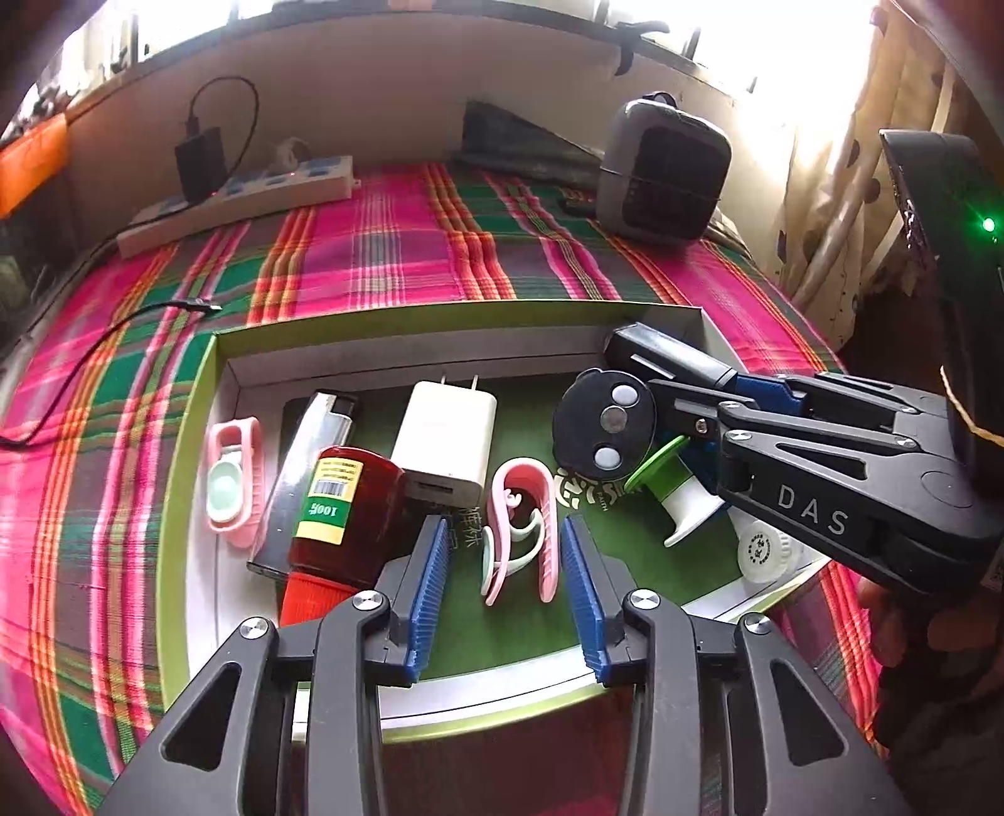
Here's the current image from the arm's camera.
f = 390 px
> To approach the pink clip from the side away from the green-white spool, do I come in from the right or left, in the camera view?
left
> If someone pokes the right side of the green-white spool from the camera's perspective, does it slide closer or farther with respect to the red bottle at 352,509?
closer
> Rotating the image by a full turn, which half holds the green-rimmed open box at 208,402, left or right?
left
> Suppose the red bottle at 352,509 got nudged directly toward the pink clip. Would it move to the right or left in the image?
right
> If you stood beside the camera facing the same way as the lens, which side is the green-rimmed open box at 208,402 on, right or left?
left
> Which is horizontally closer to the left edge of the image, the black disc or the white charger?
the white charger
